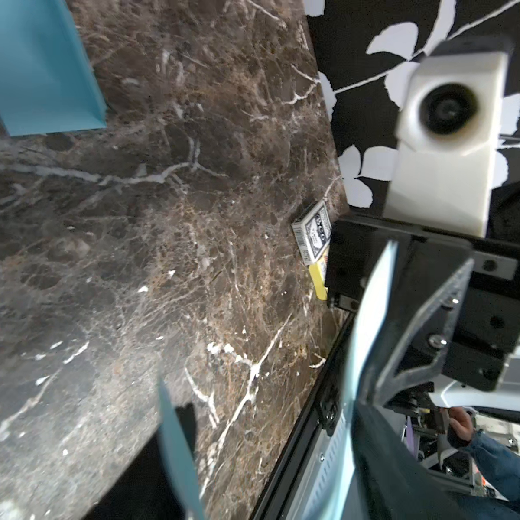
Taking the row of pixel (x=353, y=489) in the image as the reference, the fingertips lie above it.
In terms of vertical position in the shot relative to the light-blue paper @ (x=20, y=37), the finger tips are further down.
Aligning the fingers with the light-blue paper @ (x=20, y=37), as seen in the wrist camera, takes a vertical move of 12 cm up.
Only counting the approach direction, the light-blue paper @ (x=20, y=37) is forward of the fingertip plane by 16 cm.
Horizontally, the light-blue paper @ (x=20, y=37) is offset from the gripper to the left.
